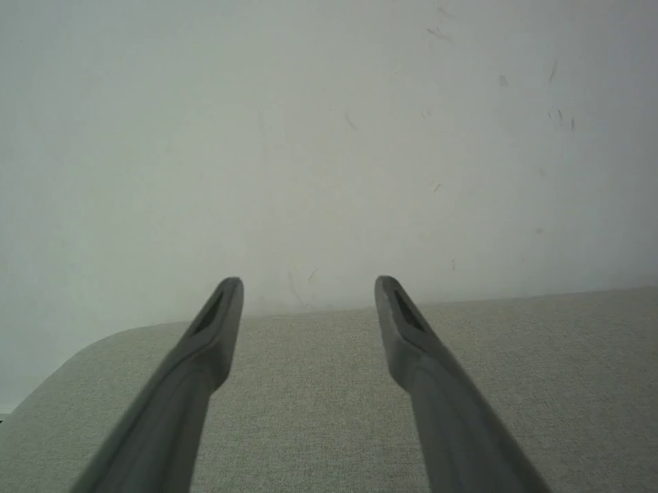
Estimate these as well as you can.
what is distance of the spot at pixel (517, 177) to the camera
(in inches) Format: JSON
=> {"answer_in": 19.1}
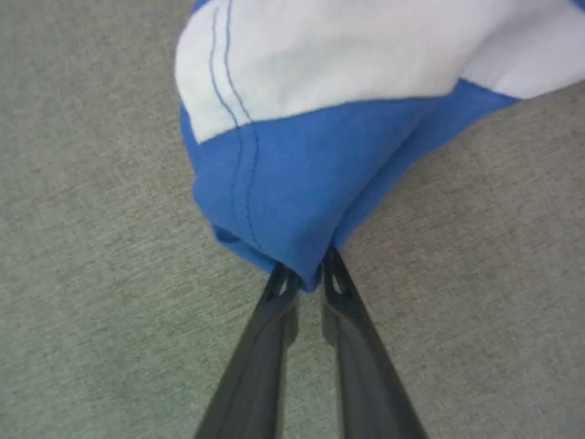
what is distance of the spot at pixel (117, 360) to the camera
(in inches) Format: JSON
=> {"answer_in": 4.4}
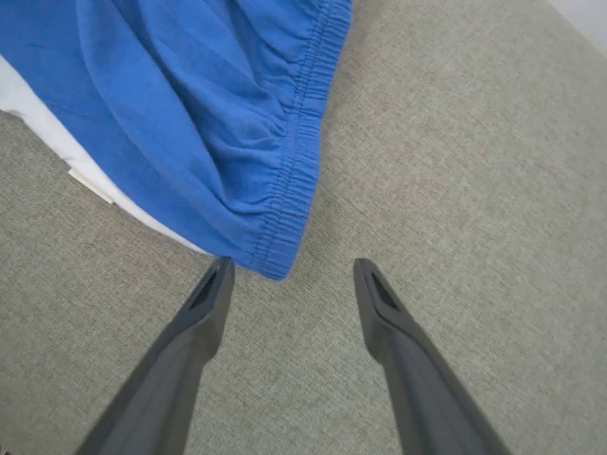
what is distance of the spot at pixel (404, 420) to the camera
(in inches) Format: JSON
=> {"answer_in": 2.6}
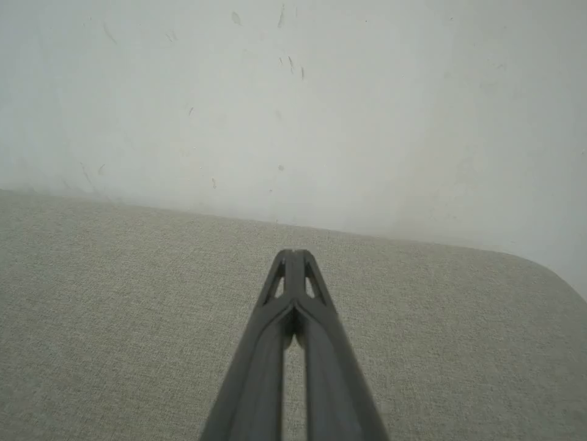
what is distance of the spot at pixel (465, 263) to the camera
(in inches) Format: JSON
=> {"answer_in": 16.1}
